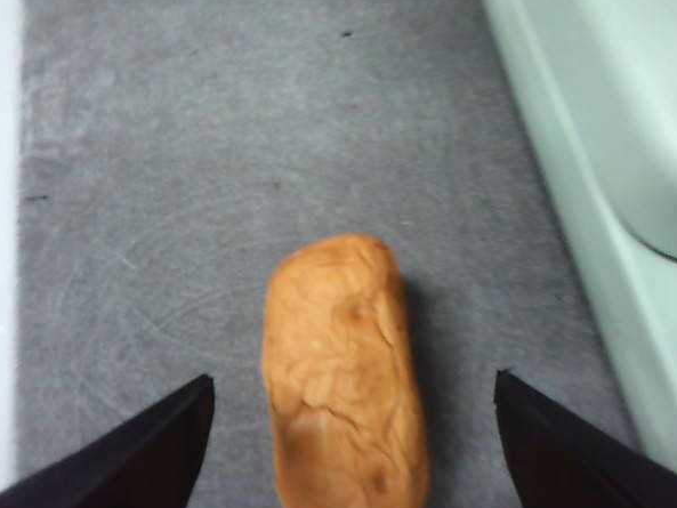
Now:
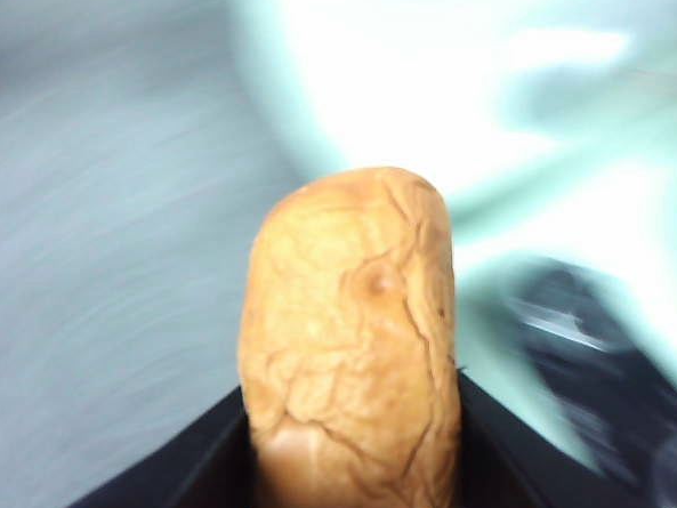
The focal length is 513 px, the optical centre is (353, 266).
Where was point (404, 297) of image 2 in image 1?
moved
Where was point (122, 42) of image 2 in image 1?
out of view
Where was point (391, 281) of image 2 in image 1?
moved
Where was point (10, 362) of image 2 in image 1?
[102, 239]
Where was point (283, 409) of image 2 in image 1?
moved
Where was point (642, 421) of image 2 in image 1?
out of view
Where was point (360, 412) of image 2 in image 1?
moved
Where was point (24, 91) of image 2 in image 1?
out of view
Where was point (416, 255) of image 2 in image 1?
moved
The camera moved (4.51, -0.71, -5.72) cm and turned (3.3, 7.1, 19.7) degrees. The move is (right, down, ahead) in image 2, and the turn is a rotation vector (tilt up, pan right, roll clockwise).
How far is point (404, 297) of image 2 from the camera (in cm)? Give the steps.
In image 1: it moved, so can't triangulate
Depth by eye ≈ 9.7 cm
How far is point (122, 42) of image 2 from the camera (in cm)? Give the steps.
In image 1: out of view, so can't triangulate
Depth by eye ≈ 33.6 cm
